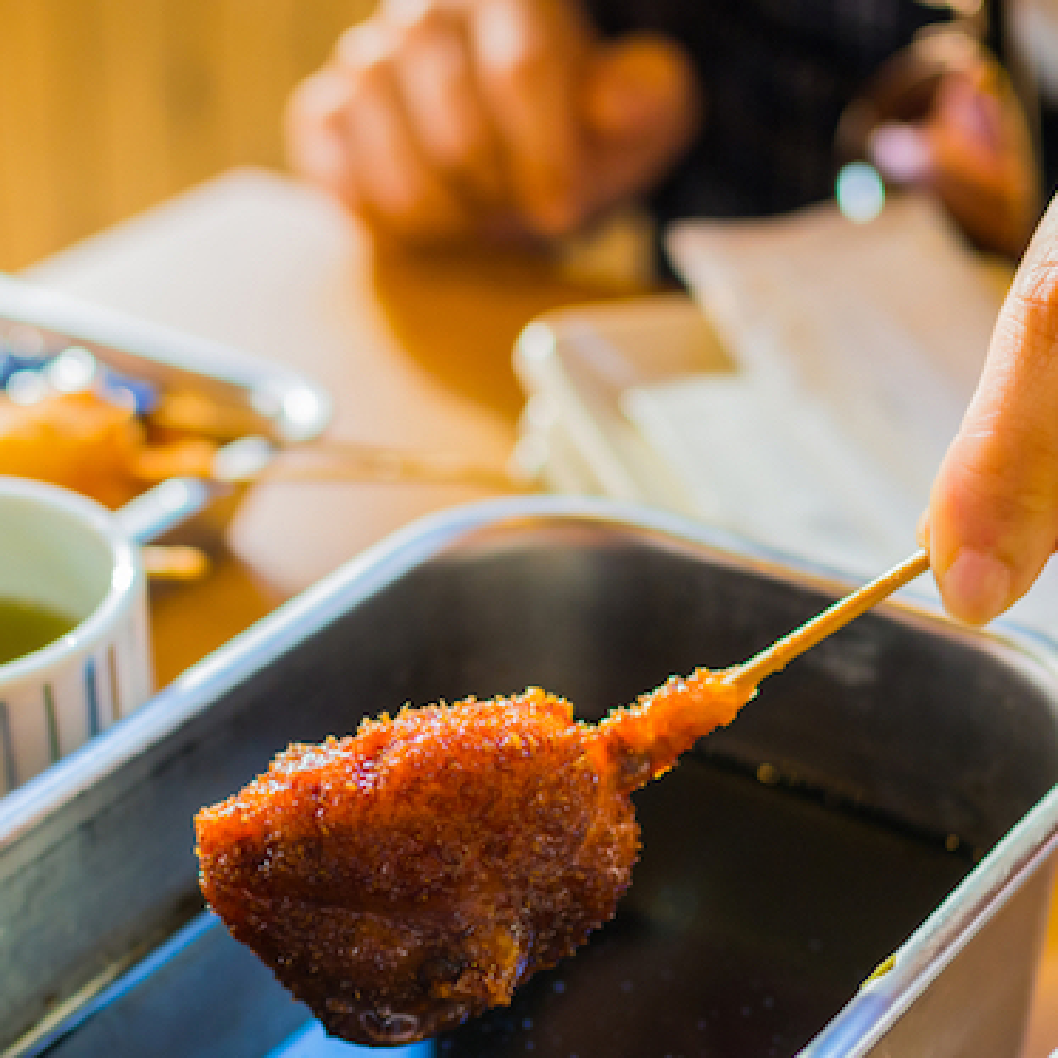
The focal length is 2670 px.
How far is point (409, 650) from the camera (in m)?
0.483
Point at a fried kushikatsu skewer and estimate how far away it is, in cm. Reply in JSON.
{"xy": [458, 843], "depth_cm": 39.1}
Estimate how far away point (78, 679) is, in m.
0.427
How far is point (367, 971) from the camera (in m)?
0.394
